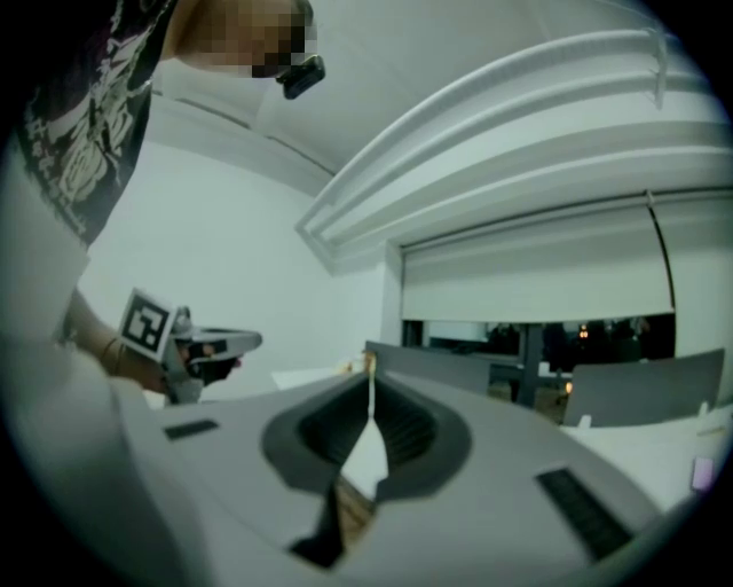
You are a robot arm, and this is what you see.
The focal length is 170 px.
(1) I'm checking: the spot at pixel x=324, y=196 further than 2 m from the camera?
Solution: no
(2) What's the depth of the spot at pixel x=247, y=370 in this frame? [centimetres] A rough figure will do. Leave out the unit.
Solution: 125
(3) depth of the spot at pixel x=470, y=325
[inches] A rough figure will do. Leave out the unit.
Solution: 41
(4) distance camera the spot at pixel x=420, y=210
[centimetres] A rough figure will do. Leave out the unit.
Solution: 117
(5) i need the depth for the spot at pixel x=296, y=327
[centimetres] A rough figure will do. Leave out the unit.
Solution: 159
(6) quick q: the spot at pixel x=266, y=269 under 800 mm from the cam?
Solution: no
